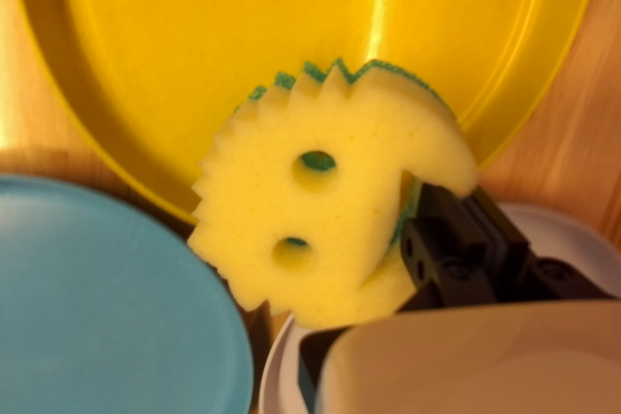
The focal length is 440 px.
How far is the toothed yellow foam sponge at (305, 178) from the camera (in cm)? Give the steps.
Physical span ≈ 6.6 cm
Endpoints: (220, 128), (394, 230)
Apparent span = √((394 - 220)² + (230 - 128)²) = 202 px
Distance = focal length × physical span / apparent span = 440 × 6.6 / 202 = 14.4 cm
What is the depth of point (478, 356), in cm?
7.0
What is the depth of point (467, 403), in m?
0.06
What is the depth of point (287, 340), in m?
0.28
